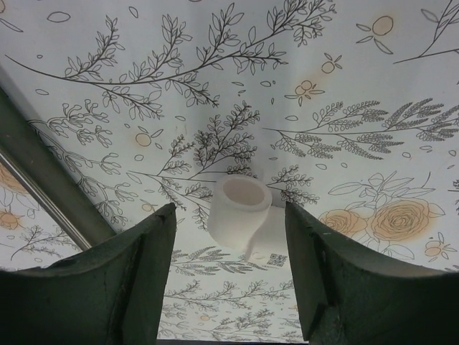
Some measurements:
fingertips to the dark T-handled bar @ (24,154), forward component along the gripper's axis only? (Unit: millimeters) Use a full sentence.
Along where the gripper points, the separation between its tips and the dark T-handled bar @ (24,154) is 26 millimeters.
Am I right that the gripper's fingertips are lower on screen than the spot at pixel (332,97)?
Yes.
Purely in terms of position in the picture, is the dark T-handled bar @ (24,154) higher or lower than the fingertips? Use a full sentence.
The dark T-handled bar @ (24,154) is higher in the picture.
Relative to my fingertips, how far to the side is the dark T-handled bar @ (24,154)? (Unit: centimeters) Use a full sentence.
The horizontal offset in the image from the tool tip to the dark T-handled bar @ (24,154) is 11.4 centimeters to the left.
